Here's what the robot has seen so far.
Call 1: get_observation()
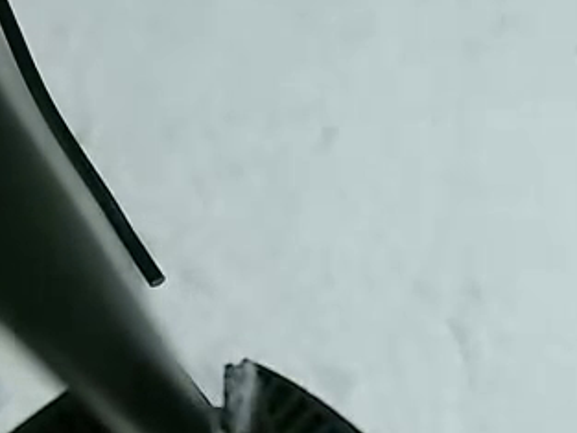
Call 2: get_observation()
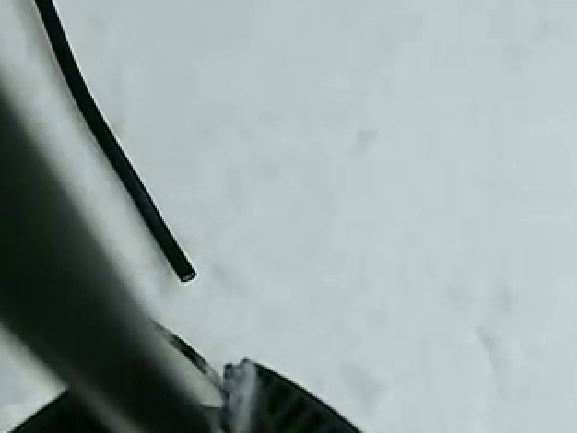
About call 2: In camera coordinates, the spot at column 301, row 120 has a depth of 285 millimetres.
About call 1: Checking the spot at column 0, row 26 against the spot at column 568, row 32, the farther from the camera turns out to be the spot at column 568, row 32.
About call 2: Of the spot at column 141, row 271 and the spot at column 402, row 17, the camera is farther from the spot at column 402, row 17.
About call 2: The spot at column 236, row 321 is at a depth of 253 millimetres.
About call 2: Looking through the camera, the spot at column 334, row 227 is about 272 millimetres away.
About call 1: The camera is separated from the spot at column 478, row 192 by 293 millimetres.
